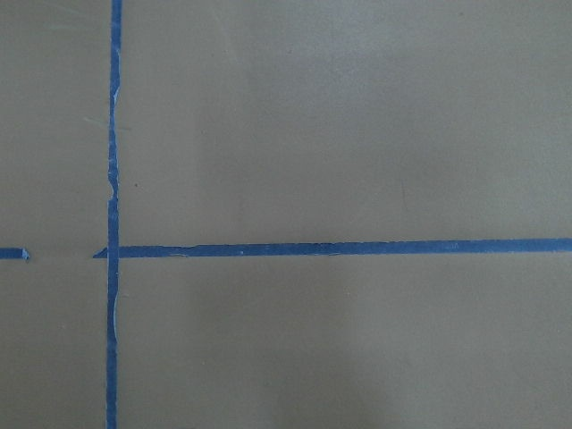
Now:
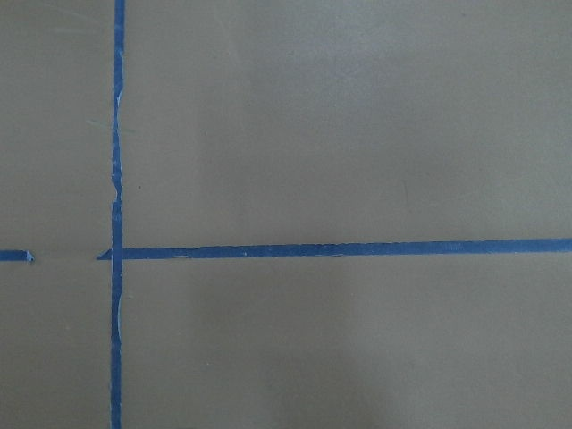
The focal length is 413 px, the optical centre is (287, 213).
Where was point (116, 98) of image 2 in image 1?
[113, 96]
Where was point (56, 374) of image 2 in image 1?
[52, 372]
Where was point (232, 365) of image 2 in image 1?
[229, 364]
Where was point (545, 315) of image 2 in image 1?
[542, 315]
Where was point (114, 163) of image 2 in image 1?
[111, 160]
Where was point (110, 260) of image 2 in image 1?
[106, 259]
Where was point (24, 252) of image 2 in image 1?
[20, 250]
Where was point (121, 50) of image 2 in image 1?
[117, 48]
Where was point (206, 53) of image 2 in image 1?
[204, 51]
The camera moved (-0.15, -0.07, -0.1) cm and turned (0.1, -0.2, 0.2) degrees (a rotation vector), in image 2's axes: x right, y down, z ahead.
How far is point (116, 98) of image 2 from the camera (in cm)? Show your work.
In image 1: (113, 96)
Lens distortion: small
With the camera's turn undone = (113, 96) rotated by (-0.1, 0.2, -0.2) degrees = (114, 98)
Disparity in x = 114 - 116 = -2 px, too small to triangulate
Depth by eye ≈ 36.5 cm
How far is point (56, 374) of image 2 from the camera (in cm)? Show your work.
In image 1: (52, 372)
Lens distortion: small
With the camera's turn undone = (52, 372) rotated by (-0.1, 0.2, -0.2) degrees = (54, 373)
Disparity in x = 54 - 56 = -2 px, too small to triangulate
Depth by eye ≈ 35.9 cm
